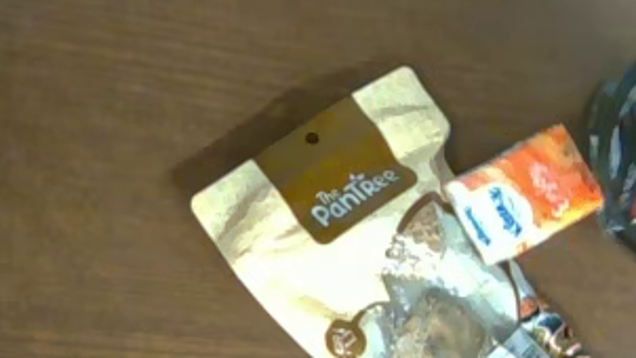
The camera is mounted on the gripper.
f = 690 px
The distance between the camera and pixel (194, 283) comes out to 38.7 centimetres.
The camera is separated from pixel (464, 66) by 43.7 centimetres.
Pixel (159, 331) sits 37.9 centimetres from the camera.
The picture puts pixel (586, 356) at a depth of 40.2 centimetres.
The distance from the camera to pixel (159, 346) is 37.8 centimetres.
